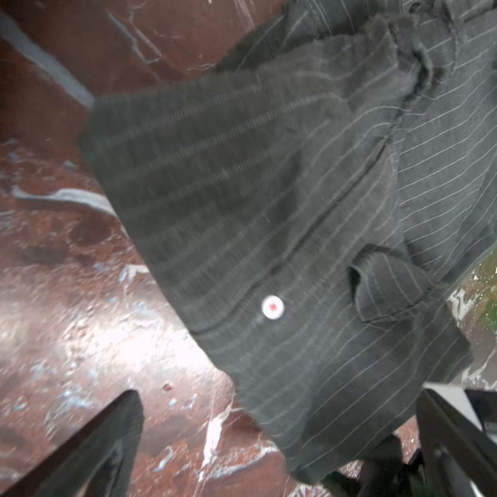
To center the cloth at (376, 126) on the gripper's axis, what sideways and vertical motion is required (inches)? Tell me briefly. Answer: I'd say 2.6 inches to the right and 2.8 inches up.
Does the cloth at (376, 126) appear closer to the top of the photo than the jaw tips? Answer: Yes.
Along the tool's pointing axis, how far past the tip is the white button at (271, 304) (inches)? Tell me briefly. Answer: Close to 2.7 inches.
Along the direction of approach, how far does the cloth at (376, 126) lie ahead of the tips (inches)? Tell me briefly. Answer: Something like 5.1 inches.
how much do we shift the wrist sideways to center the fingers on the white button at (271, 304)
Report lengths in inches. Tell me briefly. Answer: Approximately 0.1 inches to the left.
